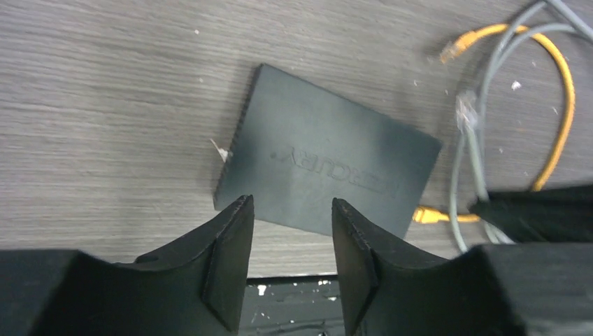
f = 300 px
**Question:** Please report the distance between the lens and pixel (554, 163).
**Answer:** about 0.321 m

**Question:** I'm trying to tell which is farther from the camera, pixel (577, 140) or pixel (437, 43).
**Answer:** pixel (577, 140)

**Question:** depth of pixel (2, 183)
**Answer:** about 0.180 m

